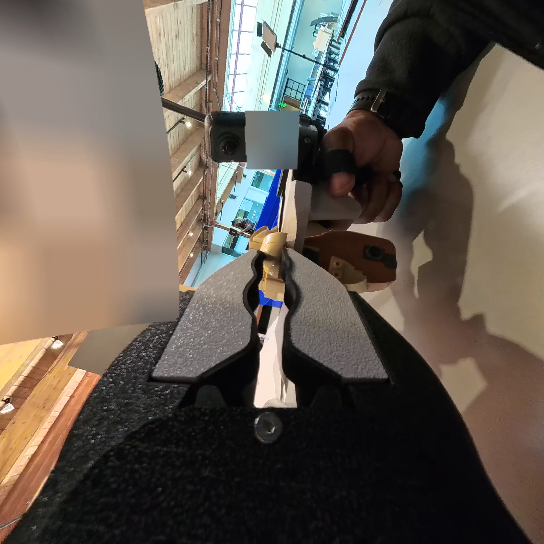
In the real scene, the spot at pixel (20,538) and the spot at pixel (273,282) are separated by 129 millimeters, point to point.
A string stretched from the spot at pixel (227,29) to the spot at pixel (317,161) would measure 6475 millimeters.
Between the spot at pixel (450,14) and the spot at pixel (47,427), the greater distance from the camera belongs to the spot at pixel (47,427).
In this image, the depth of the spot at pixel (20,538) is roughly 38 millimeters.
